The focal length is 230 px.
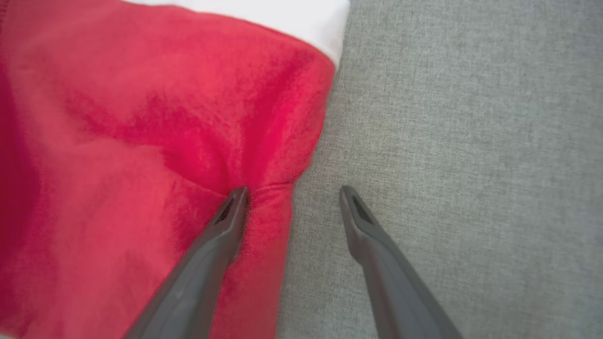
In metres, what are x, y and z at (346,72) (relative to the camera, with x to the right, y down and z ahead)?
(0.021, -0.045, 0.109)

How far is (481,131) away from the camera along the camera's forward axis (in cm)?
9.5

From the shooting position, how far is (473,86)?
98 mm

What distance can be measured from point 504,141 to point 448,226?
0.138 ft

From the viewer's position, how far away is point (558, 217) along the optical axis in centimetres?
8.6

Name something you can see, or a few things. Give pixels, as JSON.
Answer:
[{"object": "red cloth", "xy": [141, 141]}]

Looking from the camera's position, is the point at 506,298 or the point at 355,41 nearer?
the point at 506,298

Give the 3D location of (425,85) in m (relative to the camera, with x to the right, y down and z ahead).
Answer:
(0.055, -0.037, 0.101)

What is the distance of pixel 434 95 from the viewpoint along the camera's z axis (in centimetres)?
10.0

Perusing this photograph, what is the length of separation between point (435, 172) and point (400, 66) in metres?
0.050

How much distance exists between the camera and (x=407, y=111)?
0.101 m

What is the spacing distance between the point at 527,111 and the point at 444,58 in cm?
4.0

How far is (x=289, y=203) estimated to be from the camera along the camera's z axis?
0.100m

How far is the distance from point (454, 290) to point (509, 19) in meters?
0.122

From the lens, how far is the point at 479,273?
0.089 metres

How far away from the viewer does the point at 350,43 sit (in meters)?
0.111
